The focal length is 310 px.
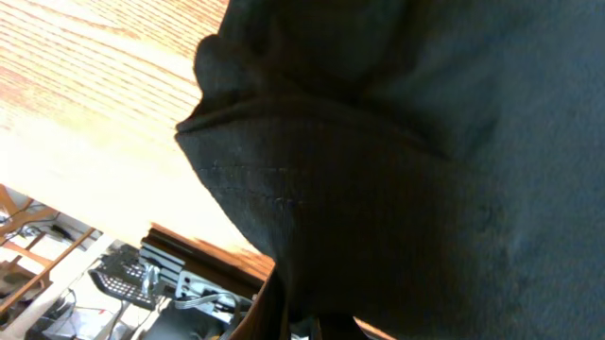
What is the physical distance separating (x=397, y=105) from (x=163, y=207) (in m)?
0.244

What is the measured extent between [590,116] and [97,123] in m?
0.334

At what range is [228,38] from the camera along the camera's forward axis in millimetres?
172

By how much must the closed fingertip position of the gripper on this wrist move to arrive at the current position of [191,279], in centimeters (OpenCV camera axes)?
(-11.5, 7.9, 22.2)

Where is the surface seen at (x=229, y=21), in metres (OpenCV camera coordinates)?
(-0.042, -0.084, 0.171)

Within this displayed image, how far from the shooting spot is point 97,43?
20.9 cm

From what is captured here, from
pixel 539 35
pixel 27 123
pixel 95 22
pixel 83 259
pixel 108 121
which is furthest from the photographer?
pixel 83 259

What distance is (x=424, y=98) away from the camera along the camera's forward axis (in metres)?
0.162

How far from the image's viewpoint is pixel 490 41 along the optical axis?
0.147 metres

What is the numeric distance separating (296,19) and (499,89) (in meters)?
0.112

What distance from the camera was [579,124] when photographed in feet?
0.510

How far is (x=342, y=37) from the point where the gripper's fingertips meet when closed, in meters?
0.127

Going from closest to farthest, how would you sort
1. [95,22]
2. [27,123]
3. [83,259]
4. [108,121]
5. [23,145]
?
[95,22] → [108,121] → [27,123] → [23,145] → [83,259]

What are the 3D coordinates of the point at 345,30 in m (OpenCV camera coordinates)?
(0.022, -0.074, 0.162)

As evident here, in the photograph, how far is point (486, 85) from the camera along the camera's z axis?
0.513ft

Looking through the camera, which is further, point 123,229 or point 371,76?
point 123,229

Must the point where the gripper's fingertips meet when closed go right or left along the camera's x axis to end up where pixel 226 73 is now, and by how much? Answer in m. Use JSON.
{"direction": "left", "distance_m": 0.042}

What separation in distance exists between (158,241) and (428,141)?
289mm

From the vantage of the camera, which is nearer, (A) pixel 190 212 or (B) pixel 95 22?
(B) pixel 95 22

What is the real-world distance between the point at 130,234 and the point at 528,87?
0.384 metres

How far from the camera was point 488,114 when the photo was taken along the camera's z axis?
0.162 meters

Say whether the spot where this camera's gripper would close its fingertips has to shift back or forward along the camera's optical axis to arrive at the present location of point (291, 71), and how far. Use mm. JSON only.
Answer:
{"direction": "forward", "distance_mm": 71}

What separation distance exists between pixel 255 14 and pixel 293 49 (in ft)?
0.090

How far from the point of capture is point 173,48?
0.645ft

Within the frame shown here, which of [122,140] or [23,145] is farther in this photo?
[23,145]

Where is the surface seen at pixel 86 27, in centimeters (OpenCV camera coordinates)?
(-14.6, -9.6, 20.4)

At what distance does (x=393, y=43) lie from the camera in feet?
0.523
